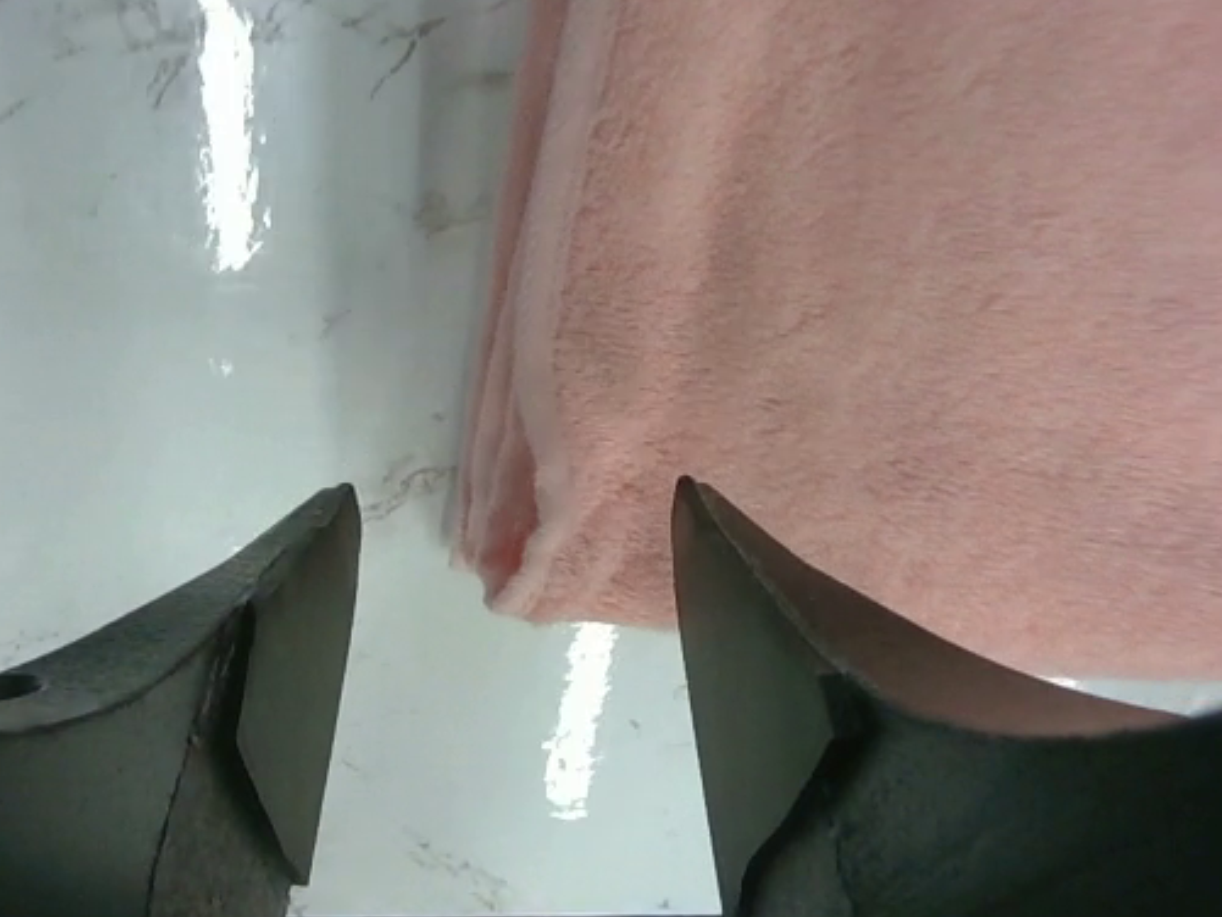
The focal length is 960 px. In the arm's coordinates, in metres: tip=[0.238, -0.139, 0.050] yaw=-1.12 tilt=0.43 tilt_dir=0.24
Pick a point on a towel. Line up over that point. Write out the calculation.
Towel: pixel (893, 210)
Spot straight below the gripper: (497, 423)
Offset right in the picture ≈ 0.065 m
Offset up in the picture ≈ 0.040 m
Picture right, in the arm's axes = (cos(yaw), sin(yaw)) = (cos(-1.12), sin(-1.12)) = (0.436, -0.900)
Picture up, in the arm's axes = (-sin(yaw), cos(yaw)) = (0.900, 0.436)
Move = offset right · picture right + offset up · picture up = 0.065 · (0.436, -0.900) + 0.040 · (0.900, 0.436) = (0.064, -0.041) m
Goal = tip + move = (0.238, -0.139) + (0.064, -0.041) = (0.302, -0.180) m
Length of the move = √(0.064² + (-0.041)²) = 0.076 m
Lined up already (within 0.02 m)? 0.076 ≥ 0.02, so no
